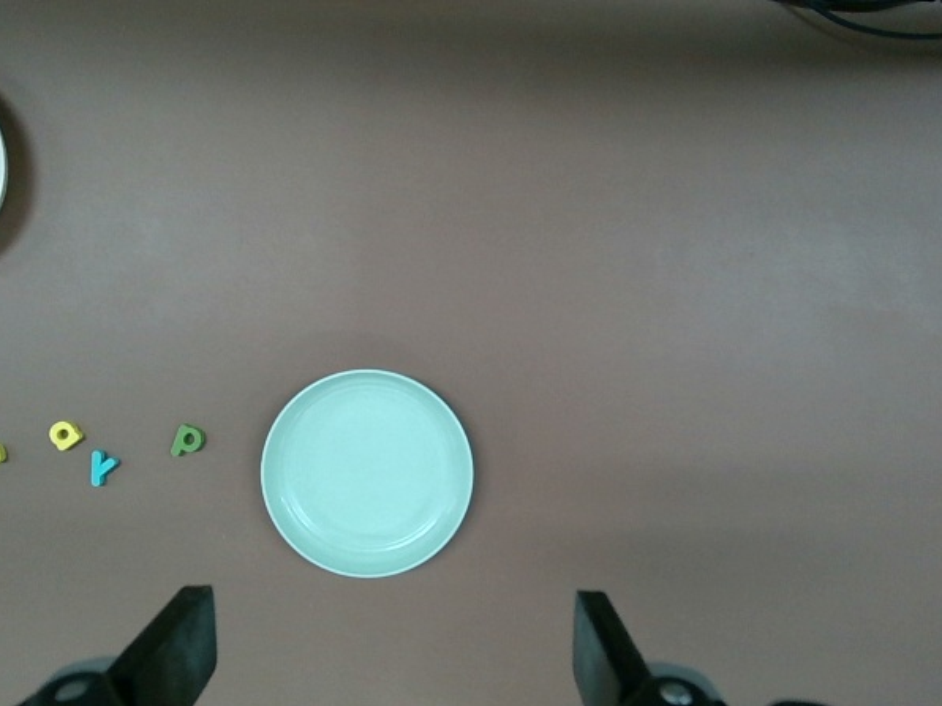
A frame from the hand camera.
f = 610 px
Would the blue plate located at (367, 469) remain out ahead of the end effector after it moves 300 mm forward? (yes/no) yes
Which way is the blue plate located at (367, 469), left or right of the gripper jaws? left
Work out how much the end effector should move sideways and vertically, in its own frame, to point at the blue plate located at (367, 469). left by 56 mm; down by 76 mm
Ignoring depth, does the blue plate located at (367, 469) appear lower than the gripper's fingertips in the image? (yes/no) no
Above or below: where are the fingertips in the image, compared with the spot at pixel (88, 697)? above
